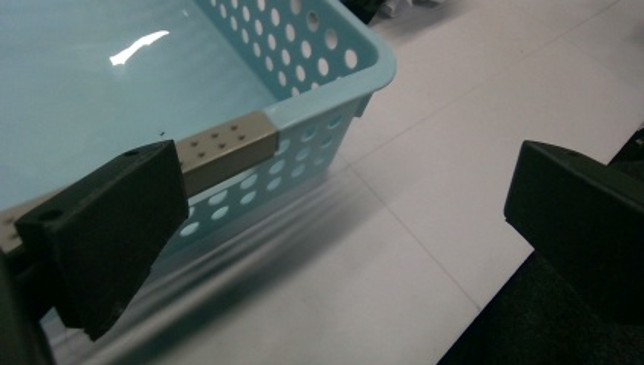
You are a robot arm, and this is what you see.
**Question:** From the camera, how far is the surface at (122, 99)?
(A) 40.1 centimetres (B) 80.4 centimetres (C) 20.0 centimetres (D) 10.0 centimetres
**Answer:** (C)

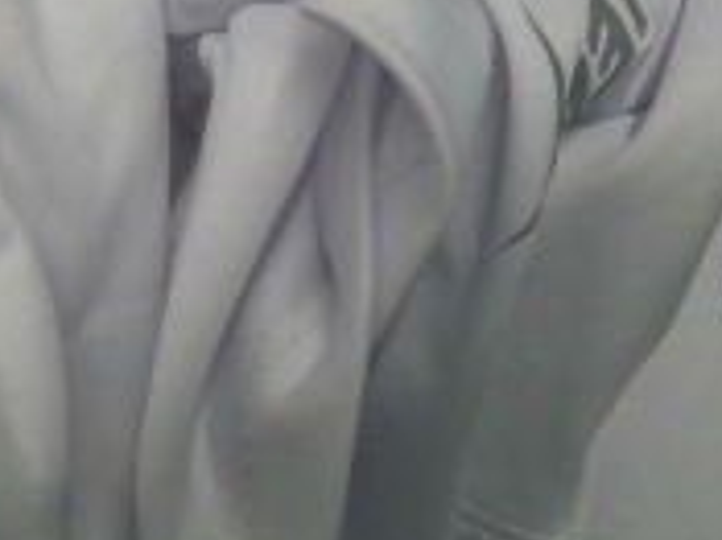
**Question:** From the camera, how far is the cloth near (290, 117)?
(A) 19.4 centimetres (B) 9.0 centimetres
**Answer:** (B)

